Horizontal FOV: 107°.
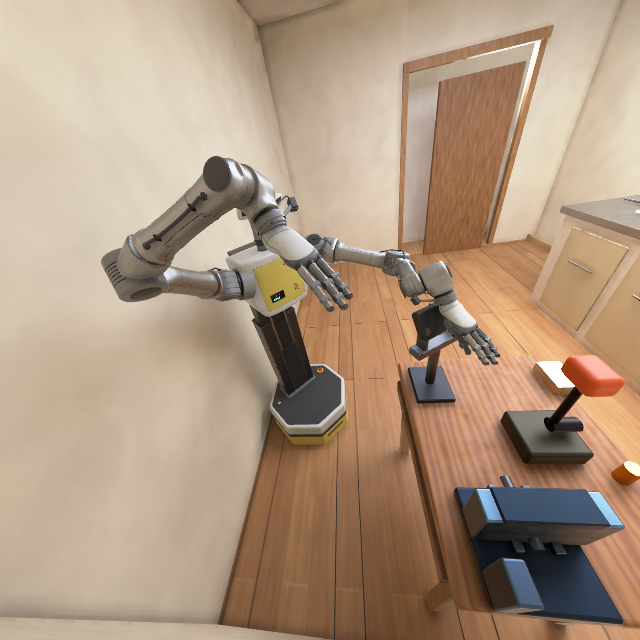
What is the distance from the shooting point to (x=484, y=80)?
97.42 inches

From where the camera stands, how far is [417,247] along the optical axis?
389.2cm

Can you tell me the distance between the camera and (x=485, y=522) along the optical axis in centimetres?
48.7

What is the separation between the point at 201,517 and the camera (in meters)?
1.037

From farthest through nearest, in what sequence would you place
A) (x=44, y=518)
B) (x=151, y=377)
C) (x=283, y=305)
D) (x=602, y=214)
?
(x=602, y=214)
(x=283, y=305)
(x=151, y=377)
(x=44, y=518)

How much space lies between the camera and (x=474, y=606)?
0.514 m

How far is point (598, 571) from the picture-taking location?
522 millimetres

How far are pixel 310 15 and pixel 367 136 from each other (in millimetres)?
1173

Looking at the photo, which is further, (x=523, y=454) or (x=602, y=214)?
(x=602, y=214)

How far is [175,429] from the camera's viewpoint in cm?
94.1

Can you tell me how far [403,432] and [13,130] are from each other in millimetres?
1777

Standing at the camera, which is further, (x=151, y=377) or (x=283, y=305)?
(x=283, y=305)

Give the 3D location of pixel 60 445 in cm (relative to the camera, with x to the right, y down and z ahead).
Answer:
(-64.8, 31.3, 58.7)

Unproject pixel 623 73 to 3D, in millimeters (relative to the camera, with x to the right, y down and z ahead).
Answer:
(2837, -2305, 2197)

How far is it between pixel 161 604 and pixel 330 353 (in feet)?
5.788

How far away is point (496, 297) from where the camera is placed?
2.559m

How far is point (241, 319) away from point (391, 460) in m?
1.318

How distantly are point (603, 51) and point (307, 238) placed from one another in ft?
12.781

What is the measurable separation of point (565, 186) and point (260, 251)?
157.65 inches

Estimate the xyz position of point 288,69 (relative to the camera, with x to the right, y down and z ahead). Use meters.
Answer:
(-0.348, -2.766, 2.594)

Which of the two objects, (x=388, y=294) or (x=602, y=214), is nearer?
(x=602, y=214)

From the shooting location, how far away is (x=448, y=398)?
2.877 feet

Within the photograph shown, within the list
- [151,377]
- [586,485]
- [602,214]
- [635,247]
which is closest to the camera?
[586,485]
